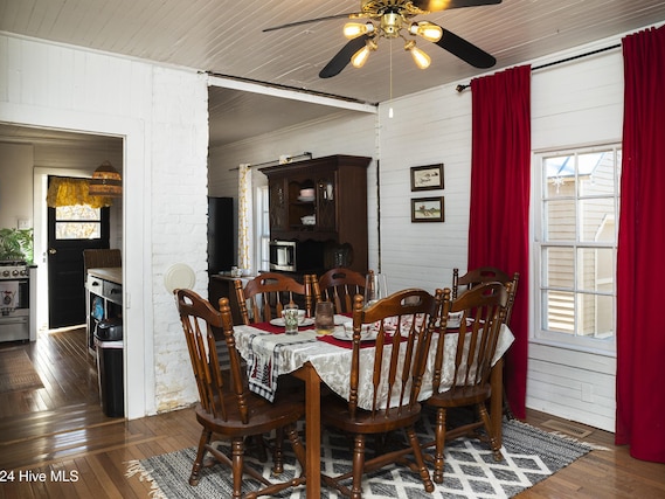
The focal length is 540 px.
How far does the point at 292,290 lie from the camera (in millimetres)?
3464

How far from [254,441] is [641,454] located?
227 cm

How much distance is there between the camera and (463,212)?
444 centimetres

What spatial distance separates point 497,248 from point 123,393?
2959mm

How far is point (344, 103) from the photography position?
16.5ft

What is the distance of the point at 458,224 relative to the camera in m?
4.49

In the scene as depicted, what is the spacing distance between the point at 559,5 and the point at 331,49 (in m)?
1.49

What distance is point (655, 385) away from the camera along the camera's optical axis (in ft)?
10.3

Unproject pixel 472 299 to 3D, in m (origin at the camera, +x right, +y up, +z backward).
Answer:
(0.69, -0.25, -2.65)

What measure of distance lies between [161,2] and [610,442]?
3.72 meters

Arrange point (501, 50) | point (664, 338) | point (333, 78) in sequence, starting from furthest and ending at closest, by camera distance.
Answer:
point (333, 78) > point (501, 50) > point (664, 338)

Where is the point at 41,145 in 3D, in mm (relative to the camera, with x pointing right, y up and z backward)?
(-3883, 1389, -7303)

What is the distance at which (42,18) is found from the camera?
10.4 feet

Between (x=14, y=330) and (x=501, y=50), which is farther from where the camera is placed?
(x=14, y=330)

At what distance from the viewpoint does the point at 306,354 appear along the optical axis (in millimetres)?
2451

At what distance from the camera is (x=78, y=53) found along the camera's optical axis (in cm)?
366

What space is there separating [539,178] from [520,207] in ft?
0.99

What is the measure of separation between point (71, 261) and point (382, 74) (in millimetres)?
5468

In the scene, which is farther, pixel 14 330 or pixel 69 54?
pixel 14 330

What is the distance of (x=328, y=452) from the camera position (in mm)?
3164

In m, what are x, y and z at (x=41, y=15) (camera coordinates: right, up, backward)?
(-1.67, 1.34, -3.13)

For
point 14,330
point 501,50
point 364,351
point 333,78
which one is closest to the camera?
point 364,351

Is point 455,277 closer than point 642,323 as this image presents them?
No
